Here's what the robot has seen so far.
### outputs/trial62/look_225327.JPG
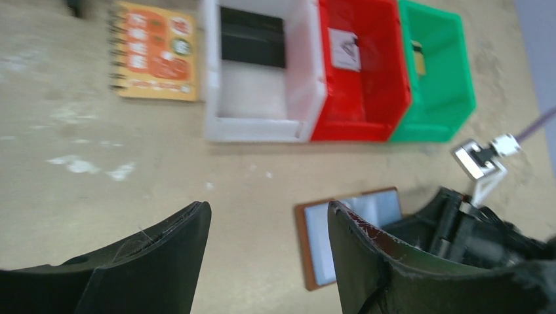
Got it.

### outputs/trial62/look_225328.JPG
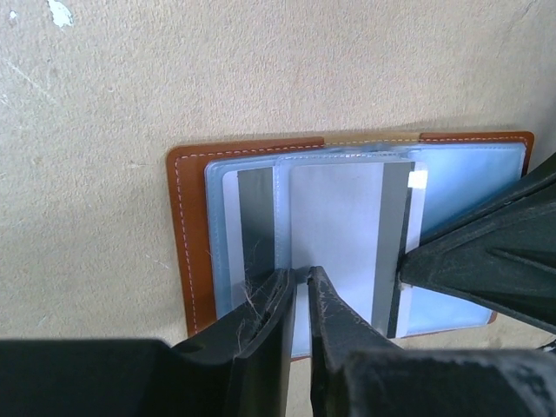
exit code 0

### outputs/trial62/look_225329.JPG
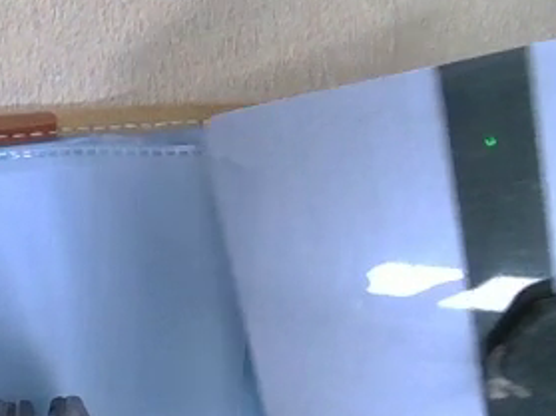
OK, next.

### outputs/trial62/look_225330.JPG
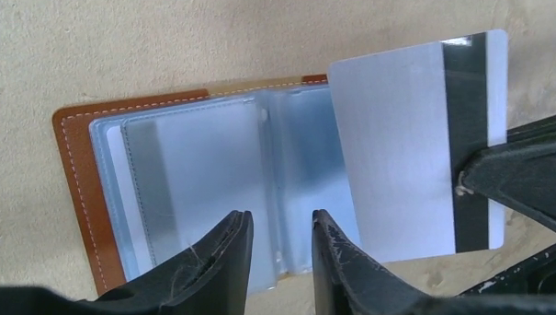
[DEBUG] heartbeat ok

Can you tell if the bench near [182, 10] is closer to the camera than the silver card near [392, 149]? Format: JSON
{"answer": false}
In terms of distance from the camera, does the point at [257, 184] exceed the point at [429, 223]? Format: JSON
{"answer": true}
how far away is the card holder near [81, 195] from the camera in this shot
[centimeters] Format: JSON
{"answer_cm": 15.9}
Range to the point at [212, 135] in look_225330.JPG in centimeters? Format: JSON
{"answer_cm": 16.6}
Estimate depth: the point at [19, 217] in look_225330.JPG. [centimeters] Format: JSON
{"answer_cm": 15.5}
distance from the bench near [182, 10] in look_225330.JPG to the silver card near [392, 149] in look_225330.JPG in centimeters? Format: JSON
{"answer_cm": 9.7}
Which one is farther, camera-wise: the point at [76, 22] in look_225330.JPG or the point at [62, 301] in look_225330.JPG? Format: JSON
{"answer": "point at [76, 22] in look_225330.JPG"}
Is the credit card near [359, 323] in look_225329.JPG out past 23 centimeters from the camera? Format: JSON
{"answer": false}
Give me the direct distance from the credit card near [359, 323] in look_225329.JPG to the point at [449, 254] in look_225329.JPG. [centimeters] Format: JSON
{"answer_cm": 1.8}
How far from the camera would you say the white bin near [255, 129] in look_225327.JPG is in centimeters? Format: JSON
{"answer_cm": 30.0}
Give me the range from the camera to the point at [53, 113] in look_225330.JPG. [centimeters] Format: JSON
{"answer_cm": 15.0}
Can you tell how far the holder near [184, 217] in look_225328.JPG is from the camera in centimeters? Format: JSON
{"answer_cm": 13.8}
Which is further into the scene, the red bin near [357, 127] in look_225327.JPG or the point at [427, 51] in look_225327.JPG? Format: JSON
{"answer": "point at [427, 51] in look_225327.JPG"}
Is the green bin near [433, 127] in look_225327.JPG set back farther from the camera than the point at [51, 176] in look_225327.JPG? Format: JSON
{"answer": true}
